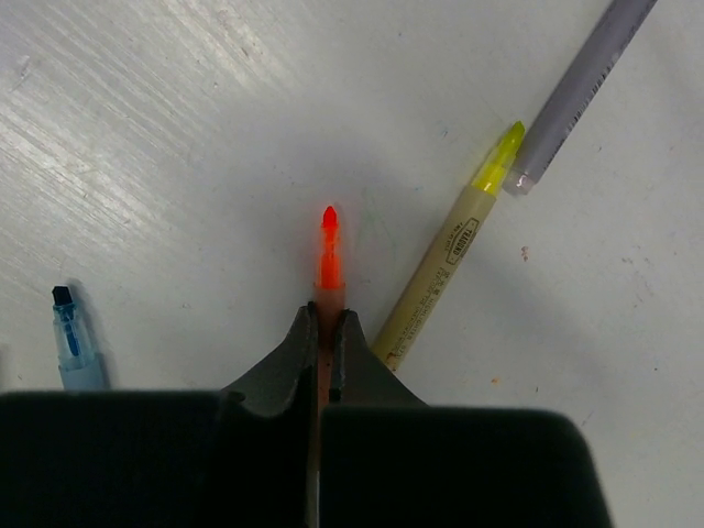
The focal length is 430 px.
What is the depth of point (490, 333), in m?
0.17
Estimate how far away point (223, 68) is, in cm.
12.4
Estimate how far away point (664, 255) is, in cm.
18.0
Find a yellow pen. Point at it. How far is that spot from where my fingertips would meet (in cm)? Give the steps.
Where the fingertips would meet: pixel (333, 318), depth ≈ 14.9 cm
Yellow pen: pixel (475, 202), depth ≈ 15.0 cm
Forward = object depth - fingertip depth = 15.0 - 14.9 = 0.1 cm
Right of the fingertips ≈ 5.0 cm
Down from the fingertips ≈ -4.0 cm
Distance = sqrt(forward^2 + right^2 + down^2) = sqrt(0.1^2 + 5.0^2 + (-4.0)^2) = 6.4 cm
